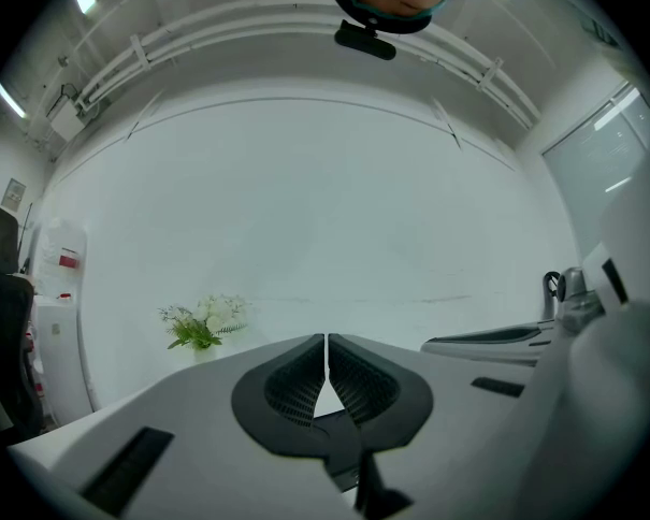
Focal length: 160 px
[request] Is the gap between the camera and the flowers at (207, 319) smaller than 10 centimetres?
(A) No
(B) Yes
[reply] (A) No
[request] depth from camera for the point at (208, 261)
(A) 423.3 centimetres
(B) 45.5 centimetres
(C) 95.7 centimetres
(D) 201.3 centimetres
[reply] (B) 45.5 centimetres
[request] The point at (361, 311) vs the point at (275, 169): is the first one farther from the camera?
(A) Yes
(B) No
[reply] (B) No
[request] Please tell me the depth of the point at (433, 211) as seen from the camera.
(A) 32.0 centimetres
(B) 110.9 centimetres
(C) 59.6 centimetres
[reply] (C) 59.6 centimetres
[request] Which is closer to where the photo was taken from, the point at (449, 258) or the point at (261, 280)?
(A) the point at (261, 280)
(B) the point at (449, 258)
[reply] (A) the point at (261, 280)
[request] Depth of the point at (393, 214) from the viewer?
(A) 56.5 centimetres
(B) 36.3 centimetres
(C) 87.9 centimetres
[reply] (A) 56.5 centimetres
[request] How far is the flowers at (207, 319) away from the point at (449, 258)?
(A) 8.3 centimetres
(B) 80.0 centimetres
(C) 37.7 centimetres
(D) 17.7 centimetres
[reply] (B) 80.0 centimetres
